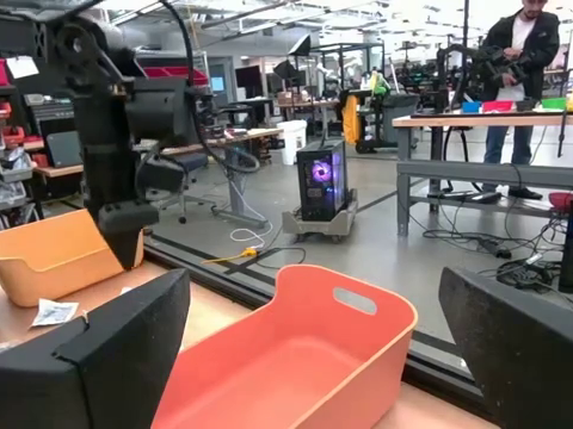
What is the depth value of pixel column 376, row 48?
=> 4.9 m
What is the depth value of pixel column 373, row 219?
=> 2.9 m
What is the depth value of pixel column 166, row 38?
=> 4.7 m
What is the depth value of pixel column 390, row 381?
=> 0.3 m
